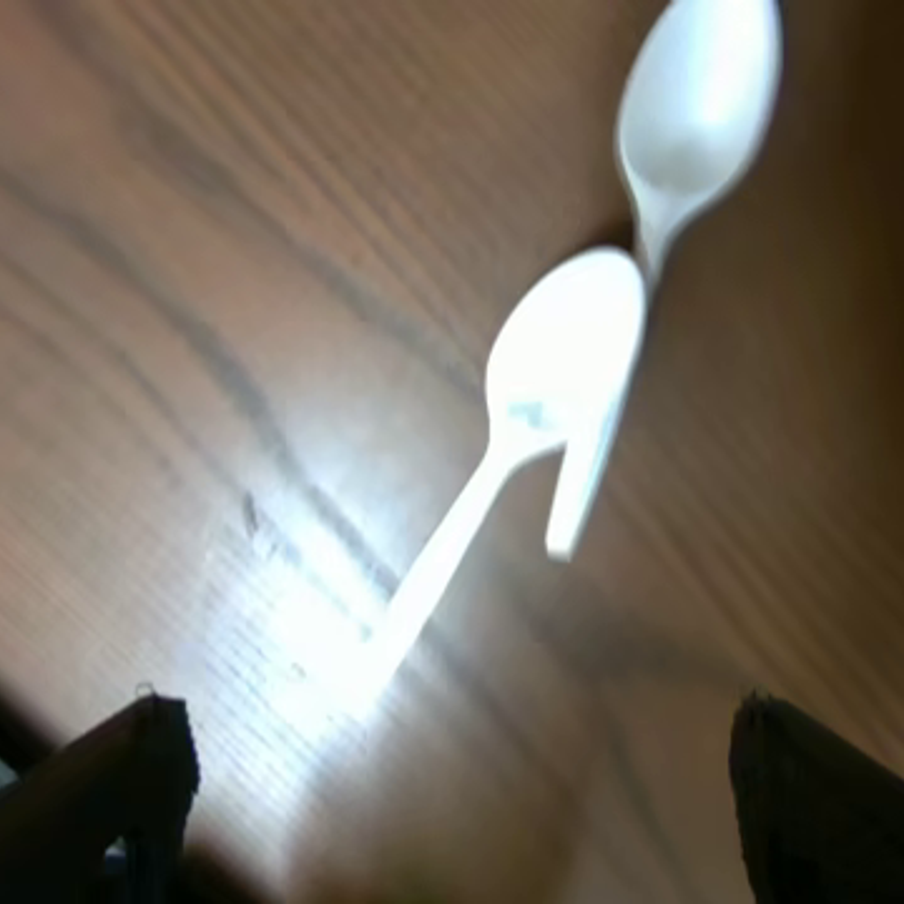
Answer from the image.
**My fingers vs the spoon @ x=561, y=360: how far apart, left to right? Give it in cm.**
right: 3.1 cm

**tcp to the spoon @ x=561, y=360 along the approach axis, how far
Give it in cm.**
15.0 cm

